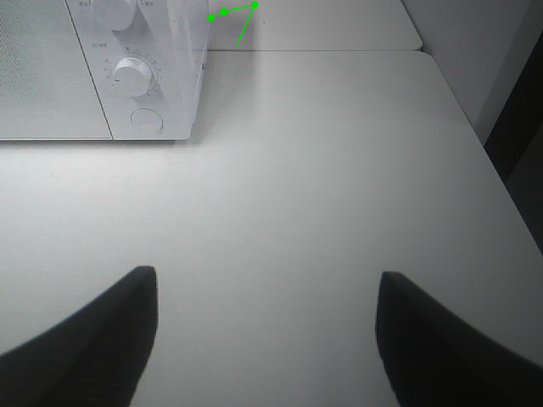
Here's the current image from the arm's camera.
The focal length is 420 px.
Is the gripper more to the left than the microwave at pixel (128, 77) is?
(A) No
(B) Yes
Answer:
A
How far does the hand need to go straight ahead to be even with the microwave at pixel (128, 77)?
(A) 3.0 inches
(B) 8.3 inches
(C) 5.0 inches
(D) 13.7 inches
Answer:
D
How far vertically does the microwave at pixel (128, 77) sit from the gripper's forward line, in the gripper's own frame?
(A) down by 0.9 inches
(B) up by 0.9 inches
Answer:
B
